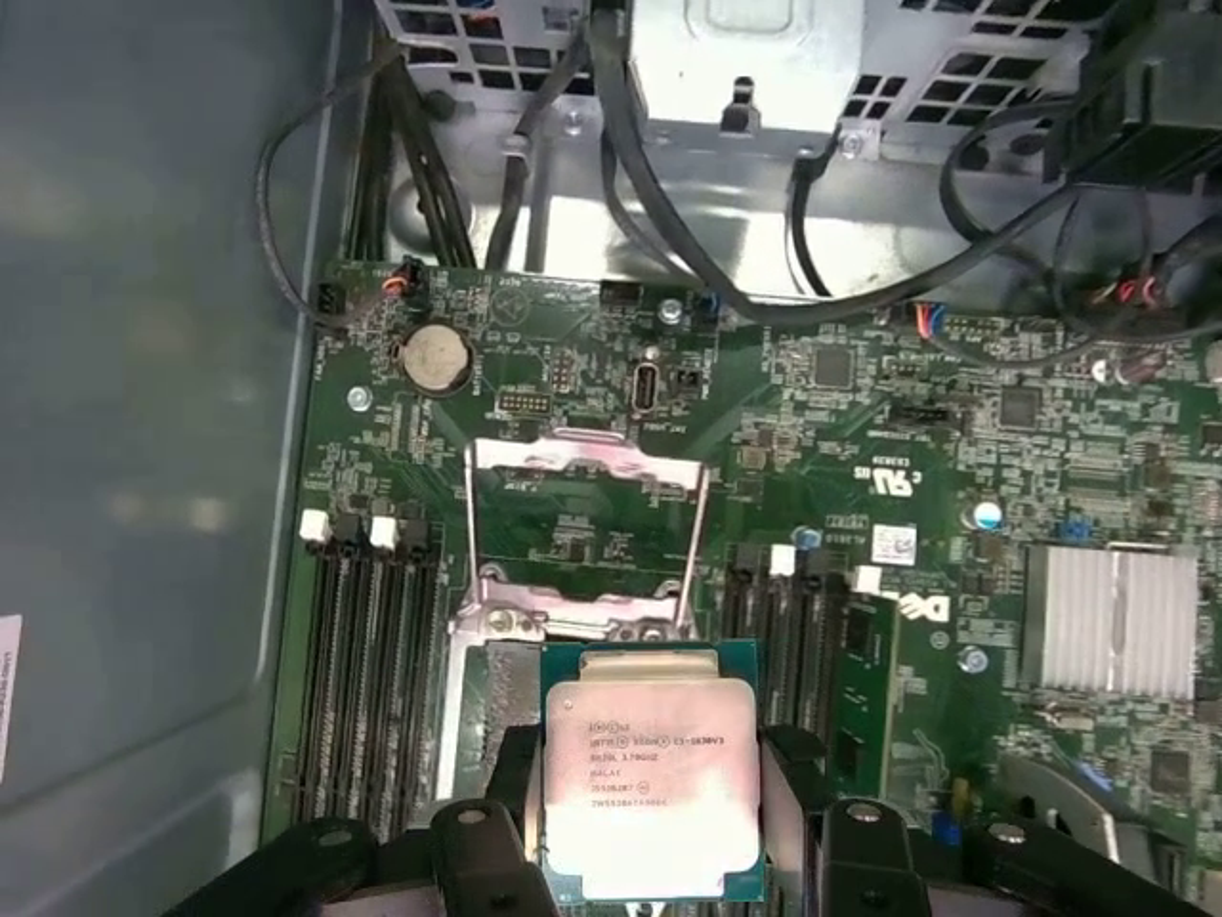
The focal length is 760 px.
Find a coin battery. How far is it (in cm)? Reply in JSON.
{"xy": [436, 352], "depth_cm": 23.1}
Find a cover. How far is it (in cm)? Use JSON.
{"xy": [575, 453], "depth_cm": 23.3}
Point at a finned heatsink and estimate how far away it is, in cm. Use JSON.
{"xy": [1098, 612], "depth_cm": 21.8}
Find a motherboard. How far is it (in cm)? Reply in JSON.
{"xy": [898, 383], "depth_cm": 23.4}
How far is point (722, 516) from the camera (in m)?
0.233
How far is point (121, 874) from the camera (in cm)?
16.9
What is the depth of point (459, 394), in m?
0.237
